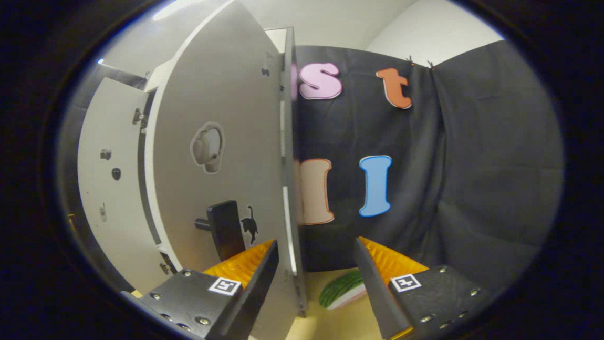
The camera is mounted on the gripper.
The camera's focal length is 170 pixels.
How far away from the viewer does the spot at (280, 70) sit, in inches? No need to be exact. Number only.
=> 13
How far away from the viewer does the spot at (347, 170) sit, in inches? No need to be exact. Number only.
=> 27
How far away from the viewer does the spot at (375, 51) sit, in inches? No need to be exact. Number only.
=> 53
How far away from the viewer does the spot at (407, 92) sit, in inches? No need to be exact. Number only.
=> 27
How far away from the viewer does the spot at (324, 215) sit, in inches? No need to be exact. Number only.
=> 28
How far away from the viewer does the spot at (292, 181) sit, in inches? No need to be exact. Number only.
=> 13
